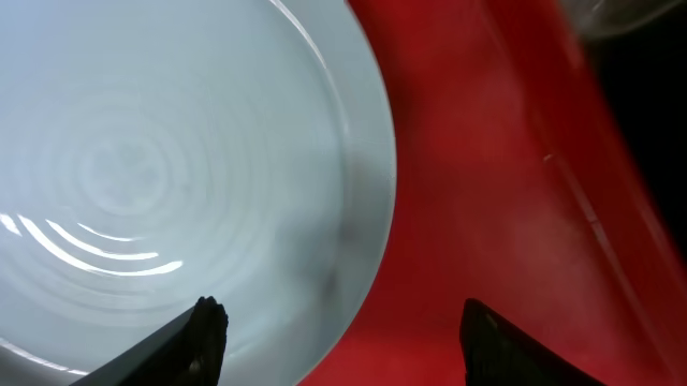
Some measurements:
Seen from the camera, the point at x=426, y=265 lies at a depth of 13.8 centimetres.
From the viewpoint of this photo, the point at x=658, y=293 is 14.1 centimetres away.
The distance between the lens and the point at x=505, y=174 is 13.7 centimetres.
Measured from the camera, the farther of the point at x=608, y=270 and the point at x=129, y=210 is the point at x=608, y=270.
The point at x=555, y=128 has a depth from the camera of 13.5 centimetres.
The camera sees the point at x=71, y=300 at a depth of 12.6 centimetres.
